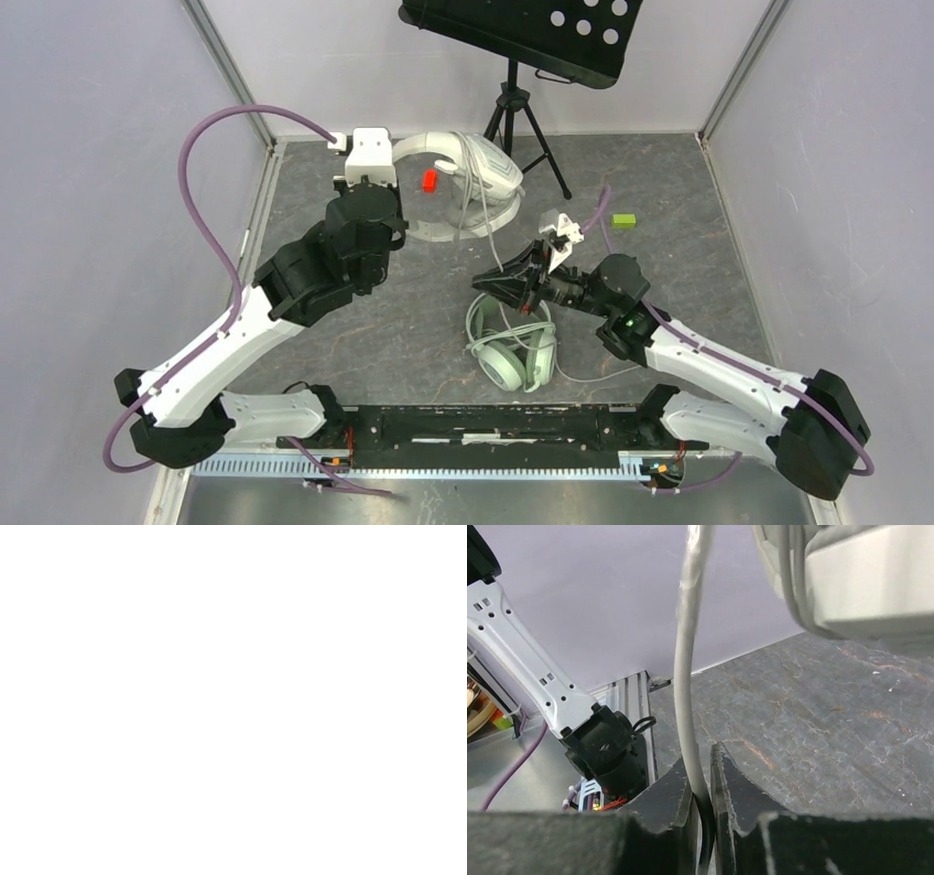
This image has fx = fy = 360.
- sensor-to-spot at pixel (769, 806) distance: 8.1 centimeters
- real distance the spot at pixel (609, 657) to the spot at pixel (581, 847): 77.0 centimeters
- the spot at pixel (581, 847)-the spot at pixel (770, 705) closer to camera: the spot at pixel (581, 847)
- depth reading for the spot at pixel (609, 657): 77.2 centimeters
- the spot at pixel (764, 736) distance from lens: 54.2 centimeters
